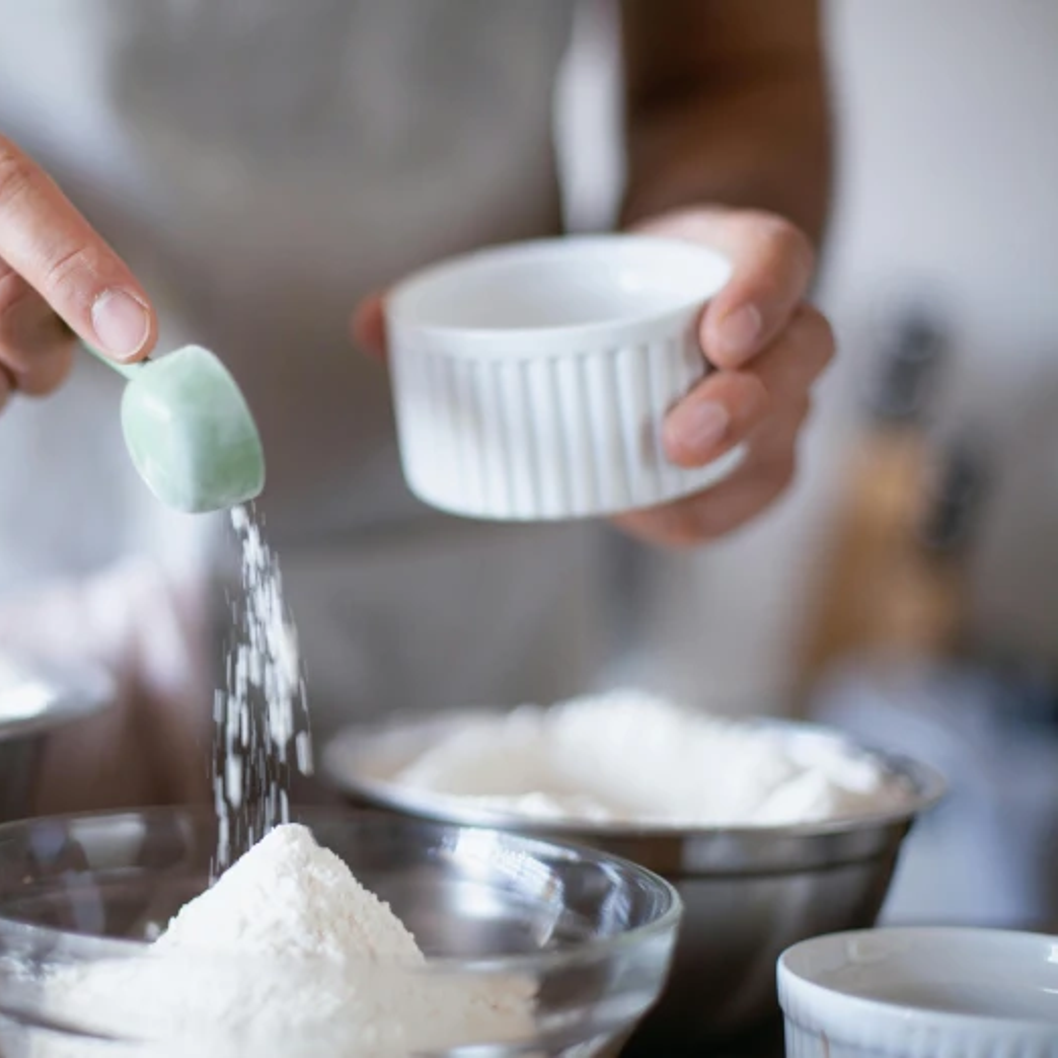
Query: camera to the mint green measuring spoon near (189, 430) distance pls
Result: around 63.6 centimetres
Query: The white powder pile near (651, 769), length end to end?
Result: around 15.5 centimetres
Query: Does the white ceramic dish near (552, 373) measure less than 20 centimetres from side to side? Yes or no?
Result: yes
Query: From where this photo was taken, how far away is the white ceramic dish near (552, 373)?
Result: around 71.7 centimetres
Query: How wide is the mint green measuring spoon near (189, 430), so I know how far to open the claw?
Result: around 3.2 centimetres
